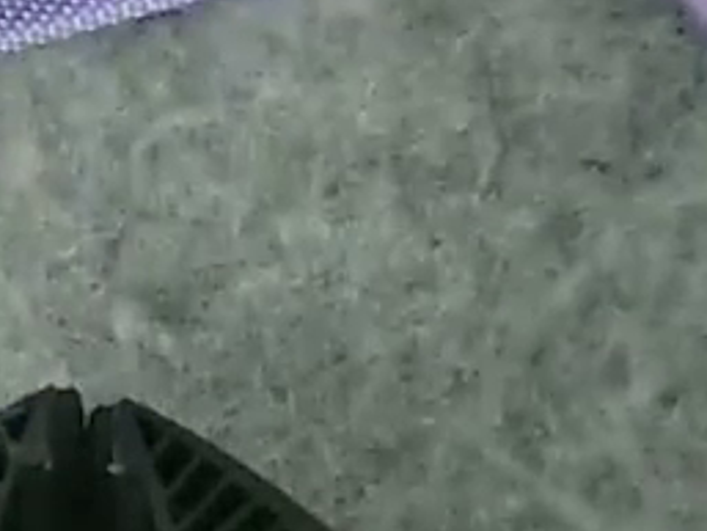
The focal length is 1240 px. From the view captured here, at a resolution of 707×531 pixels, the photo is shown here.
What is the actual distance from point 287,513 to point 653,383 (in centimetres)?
4.6

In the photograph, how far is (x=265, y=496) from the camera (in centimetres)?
11.3

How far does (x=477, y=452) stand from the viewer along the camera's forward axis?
135 mm

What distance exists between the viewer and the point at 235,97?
0.138m

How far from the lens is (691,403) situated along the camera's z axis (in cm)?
13.7

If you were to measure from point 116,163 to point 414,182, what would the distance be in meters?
0.033

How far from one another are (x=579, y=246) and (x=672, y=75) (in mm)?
21

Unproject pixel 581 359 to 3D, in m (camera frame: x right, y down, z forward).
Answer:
(0.024, 0.010, 0.137)

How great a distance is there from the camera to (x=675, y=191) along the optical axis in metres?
0.139

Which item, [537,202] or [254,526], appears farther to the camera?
[537,202]

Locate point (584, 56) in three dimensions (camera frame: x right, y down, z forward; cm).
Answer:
(2.5, -2.3, 14.0)

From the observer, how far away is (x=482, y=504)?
0.135 meters

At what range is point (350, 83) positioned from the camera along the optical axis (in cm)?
13.9

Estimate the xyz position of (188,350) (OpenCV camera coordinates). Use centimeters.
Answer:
(-1.8, 0.9, 13.5)

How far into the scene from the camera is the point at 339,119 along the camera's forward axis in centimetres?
13.9

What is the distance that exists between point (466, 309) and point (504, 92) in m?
0.024

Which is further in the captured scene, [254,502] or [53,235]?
[53,235]

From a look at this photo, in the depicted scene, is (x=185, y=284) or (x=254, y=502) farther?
(x=185, y=284)

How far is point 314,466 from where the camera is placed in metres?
0.134
